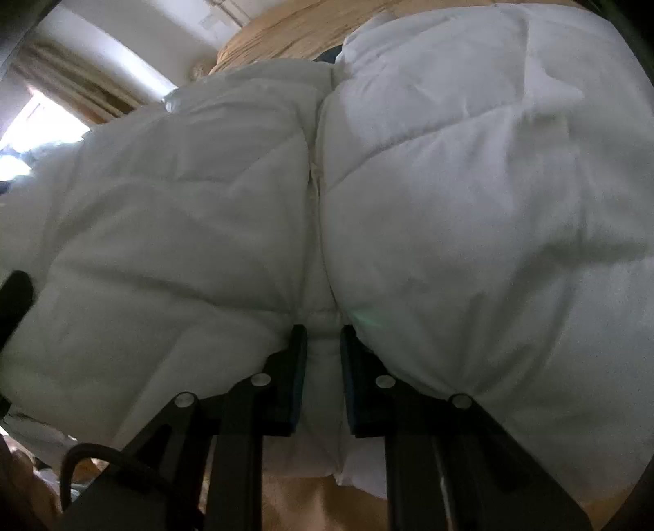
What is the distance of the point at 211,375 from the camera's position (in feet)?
0.278

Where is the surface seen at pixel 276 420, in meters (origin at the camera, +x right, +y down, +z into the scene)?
(-0.014, 0.046, 0.064)

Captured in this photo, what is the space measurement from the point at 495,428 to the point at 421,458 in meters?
0.025

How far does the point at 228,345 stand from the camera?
92 mm

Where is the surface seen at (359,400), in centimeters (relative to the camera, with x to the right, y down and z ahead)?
(1.1, 4.3, 7.1)

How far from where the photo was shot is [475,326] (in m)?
0.069

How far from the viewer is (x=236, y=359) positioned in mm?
91

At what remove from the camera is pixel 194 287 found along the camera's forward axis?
94 millimetres

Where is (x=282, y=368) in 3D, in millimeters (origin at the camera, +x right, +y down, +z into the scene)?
(-15, 37, 84)

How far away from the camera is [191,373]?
0.083 metres

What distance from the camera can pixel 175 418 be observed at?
5.7 cm

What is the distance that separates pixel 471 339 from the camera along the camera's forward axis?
0.070 meters

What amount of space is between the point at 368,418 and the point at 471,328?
4.4 cm

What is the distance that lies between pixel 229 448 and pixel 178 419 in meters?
0.023

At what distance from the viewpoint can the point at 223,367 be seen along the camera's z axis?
0.288 feet
